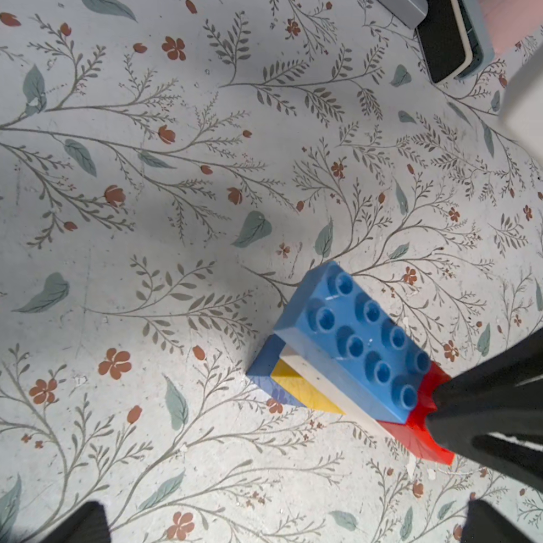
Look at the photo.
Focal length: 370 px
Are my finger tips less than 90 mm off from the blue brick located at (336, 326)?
Yes
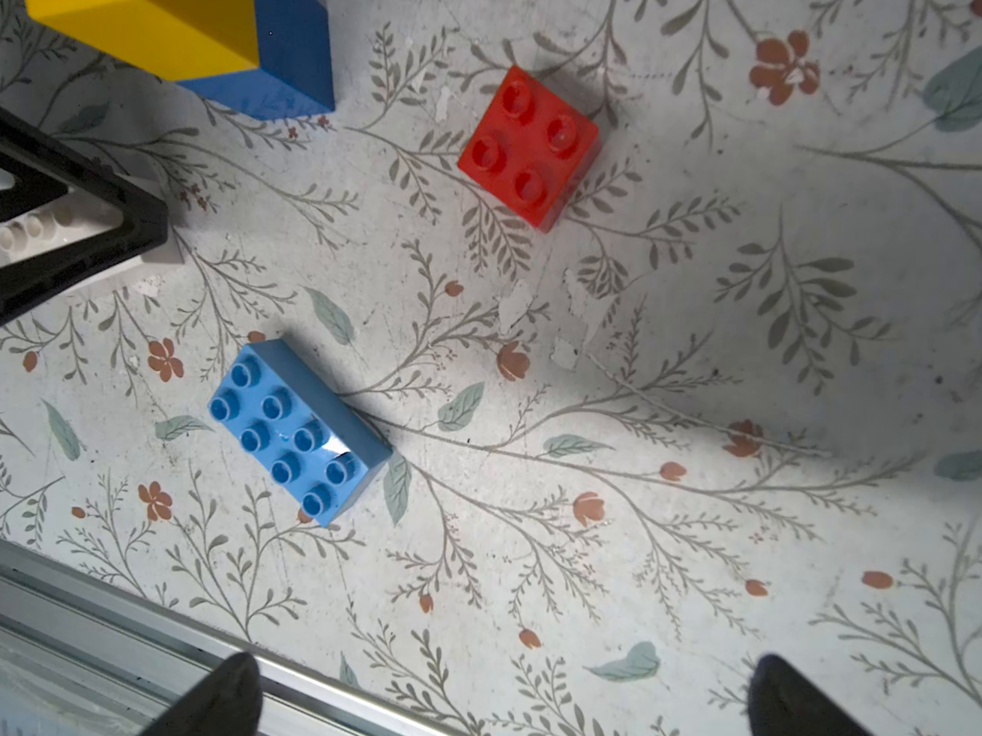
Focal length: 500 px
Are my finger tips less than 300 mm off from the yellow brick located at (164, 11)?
Yes
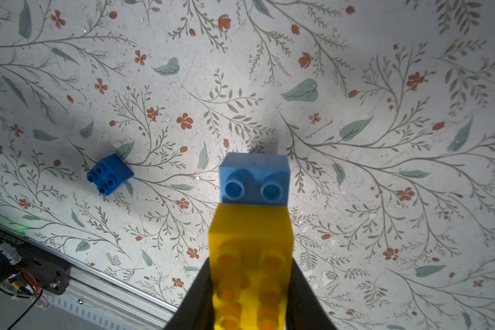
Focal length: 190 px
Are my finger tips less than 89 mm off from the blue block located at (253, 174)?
Yes
